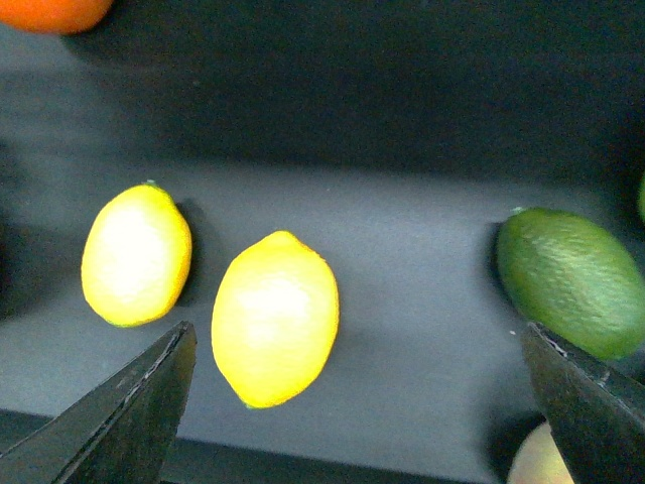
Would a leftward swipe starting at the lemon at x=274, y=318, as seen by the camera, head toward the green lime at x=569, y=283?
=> no
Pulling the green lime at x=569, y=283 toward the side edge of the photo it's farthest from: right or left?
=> left
